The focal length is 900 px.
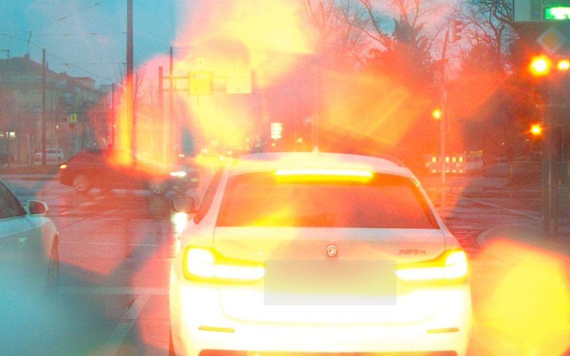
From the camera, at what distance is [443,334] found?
4924 mm

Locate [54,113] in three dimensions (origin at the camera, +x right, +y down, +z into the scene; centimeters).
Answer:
(-1234, -328, 4801)

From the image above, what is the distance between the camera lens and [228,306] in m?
4.90

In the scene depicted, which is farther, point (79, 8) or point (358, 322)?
point (79, 8)

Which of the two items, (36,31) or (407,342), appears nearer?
(407,342)

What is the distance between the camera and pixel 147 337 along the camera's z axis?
491 centimetres

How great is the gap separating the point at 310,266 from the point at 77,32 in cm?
4505

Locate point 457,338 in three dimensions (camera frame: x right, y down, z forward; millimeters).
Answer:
(932, 826, 4939)

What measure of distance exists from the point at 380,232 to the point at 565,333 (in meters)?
1.08

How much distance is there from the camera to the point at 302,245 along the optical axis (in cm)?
491

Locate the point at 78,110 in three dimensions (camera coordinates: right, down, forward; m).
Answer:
(-11.15, -3.45, 48.38)

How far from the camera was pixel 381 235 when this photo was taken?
4974 millimetres

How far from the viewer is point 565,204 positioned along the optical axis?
484cm

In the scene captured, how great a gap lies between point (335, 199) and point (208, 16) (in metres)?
64.8

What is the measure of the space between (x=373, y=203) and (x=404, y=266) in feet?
1.19

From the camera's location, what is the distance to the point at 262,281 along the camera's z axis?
4901 millimetres

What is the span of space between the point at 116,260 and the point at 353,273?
4.26 feet

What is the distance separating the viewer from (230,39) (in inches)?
2706

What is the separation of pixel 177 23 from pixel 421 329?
65.2 m

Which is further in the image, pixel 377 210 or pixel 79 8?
pixel 79 8

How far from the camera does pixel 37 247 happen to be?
7.59 meters
